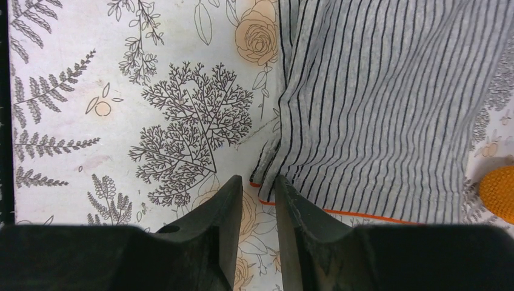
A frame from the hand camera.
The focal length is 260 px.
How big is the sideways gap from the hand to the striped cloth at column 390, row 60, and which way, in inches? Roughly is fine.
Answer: 3 in to the right
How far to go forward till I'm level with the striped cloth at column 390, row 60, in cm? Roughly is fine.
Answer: 6 cm
